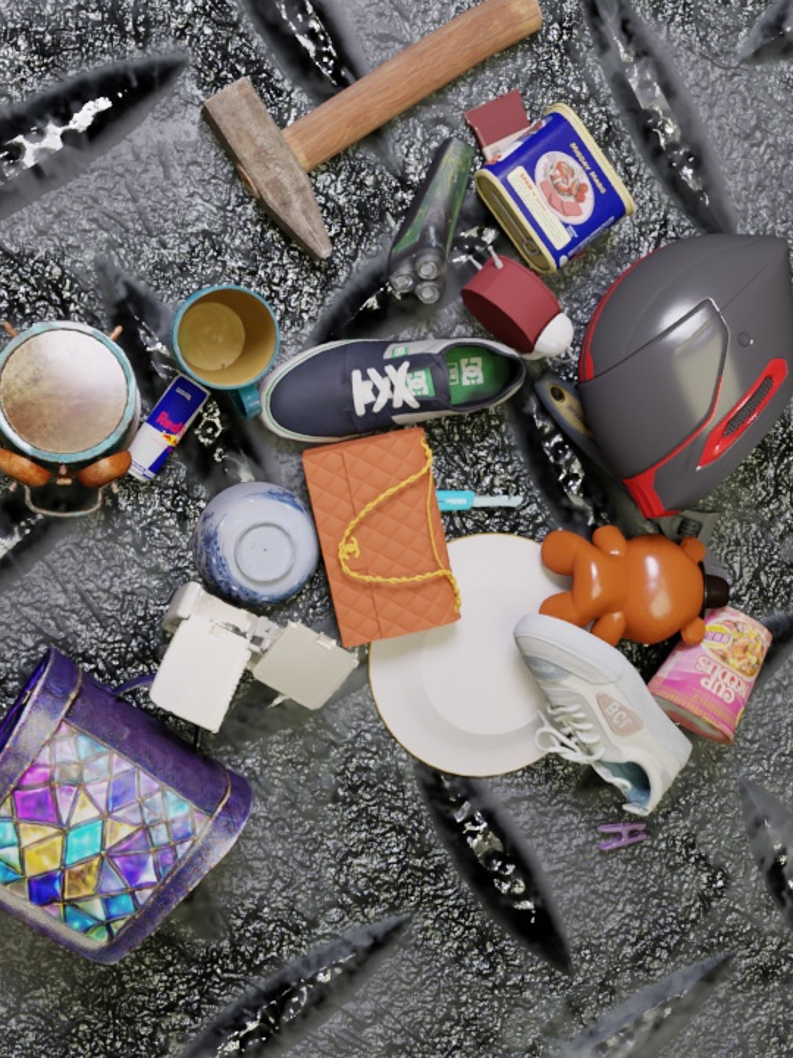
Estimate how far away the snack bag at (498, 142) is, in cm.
120.2
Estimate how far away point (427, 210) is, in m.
1.135
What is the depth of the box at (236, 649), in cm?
108.8
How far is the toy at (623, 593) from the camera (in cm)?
123.1
